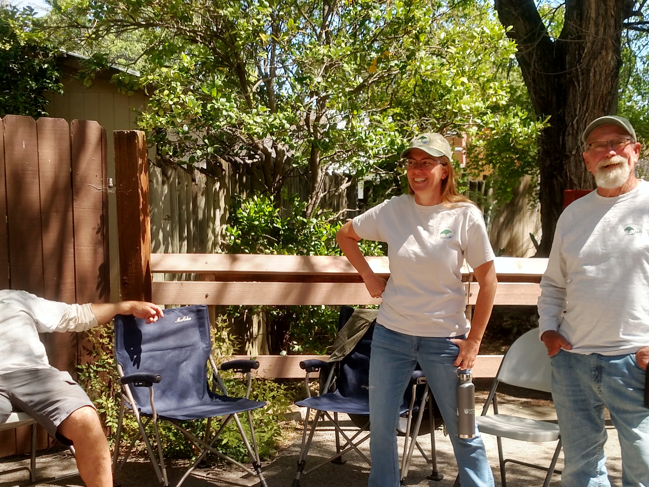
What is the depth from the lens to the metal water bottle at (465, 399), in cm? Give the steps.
Edge pixels: (464, 369), (467, 439)
True span across the line of sight ≈ 30.9 cm
Apparent span = √((467 − 464)² + (439 − 369)²) = 70 px
Focal length ≈ 890 px
Distance from the camera = focal length × true span / apparent span = 890 × 30.9 / 70 = 392.9 cm
